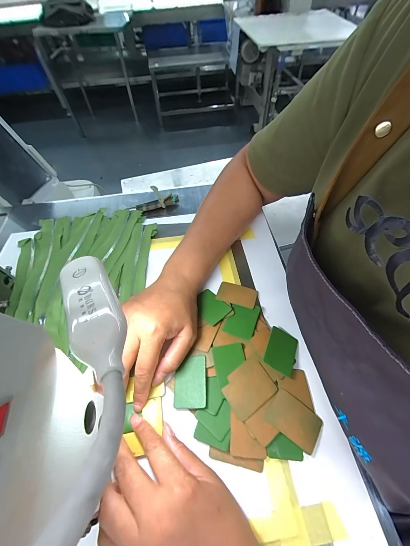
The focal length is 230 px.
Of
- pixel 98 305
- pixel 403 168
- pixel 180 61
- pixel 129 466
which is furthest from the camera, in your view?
pixel 180 61

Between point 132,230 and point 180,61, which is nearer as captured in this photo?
point 132,230

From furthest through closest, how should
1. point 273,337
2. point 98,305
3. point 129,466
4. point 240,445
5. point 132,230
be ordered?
point 132,230 > point 273,337 > point 240,445 > point 129,466 > point 98,305

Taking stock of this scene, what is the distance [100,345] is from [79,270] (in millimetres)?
73

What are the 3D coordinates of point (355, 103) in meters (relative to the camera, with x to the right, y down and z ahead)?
(0.125, -0.142, 0.194)

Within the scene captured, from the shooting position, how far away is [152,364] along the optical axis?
0.756ft

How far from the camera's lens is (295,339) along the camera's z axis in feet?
0.933

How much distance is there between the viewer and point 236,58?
1967 mm

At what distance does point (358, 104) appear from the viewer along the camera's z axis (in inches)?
7.54

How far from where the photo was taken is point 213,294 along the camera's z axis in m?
0.317

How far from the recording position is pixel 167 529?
154 millimetres

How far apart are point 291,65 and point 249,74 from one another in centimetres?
49.9

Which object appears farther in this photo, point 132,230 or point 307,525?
point 132,230

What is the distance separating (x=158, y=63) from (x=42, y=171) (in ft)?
7.279

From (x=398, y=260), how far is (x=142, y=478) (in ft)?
0.824

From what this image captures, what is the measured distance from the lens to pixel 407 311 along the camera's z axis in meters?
0.154

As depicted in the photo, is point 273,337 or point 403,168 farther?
point 273,337

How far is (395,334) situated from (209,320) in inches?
7.14

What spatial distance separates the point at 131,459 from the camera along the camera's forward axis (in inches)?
7.49

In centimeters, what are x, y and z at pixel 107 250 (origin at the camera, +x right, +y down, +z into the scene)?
(-14.9, -3.5, 35.7)

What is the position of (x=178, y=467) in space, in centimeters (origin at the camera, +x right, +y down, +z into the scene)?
(-2.1, 15.3, 18.3)

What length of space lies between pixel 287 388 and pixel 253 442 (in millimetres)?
62

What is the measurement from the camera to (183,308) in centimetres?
26.3
